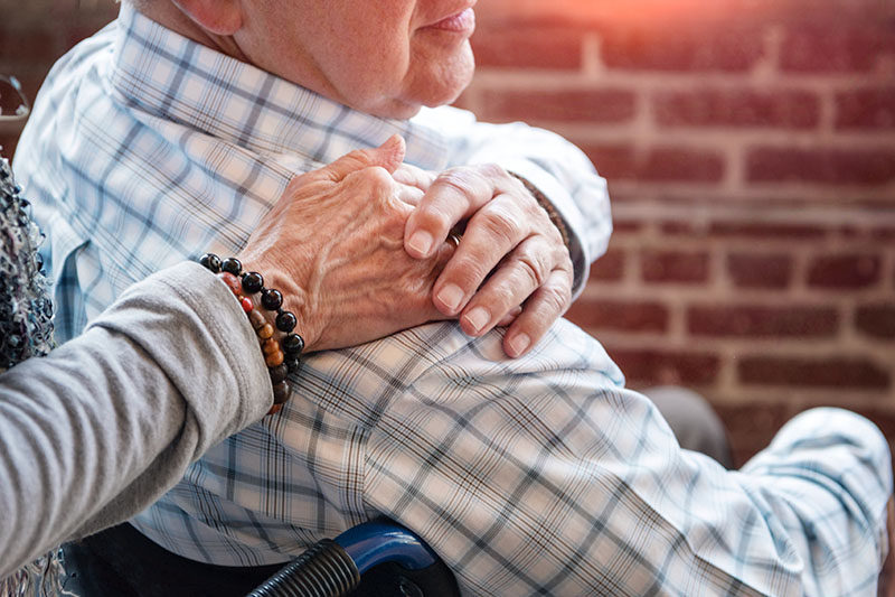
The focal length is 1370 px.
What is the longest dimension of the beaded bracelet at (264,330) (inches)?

3.3 inches.

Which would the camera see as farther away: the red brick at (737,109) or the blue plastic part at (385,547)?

The red brick.

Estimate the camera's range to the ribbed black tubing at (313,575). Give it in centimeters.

76.3 centimeters.

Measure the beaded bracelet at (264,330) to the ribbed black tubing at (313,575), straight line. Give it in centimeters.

13.9 centimeters.

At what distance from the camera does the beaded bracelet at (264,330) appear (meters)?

0.753 meters.

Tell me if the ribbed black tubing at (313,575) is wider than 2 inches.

No.

